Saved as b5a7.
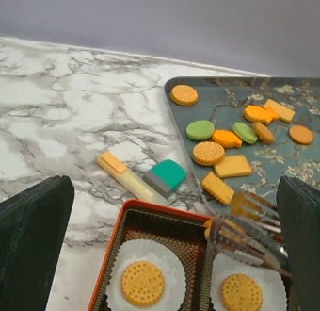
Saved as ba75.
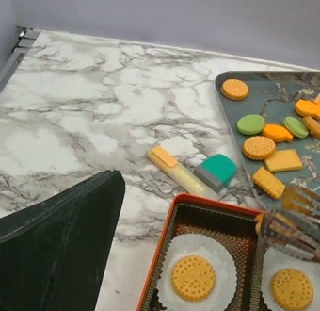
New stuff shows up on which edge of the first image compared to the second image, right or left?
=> Right
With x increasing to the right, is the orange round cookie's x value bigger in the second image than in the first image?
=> Yes
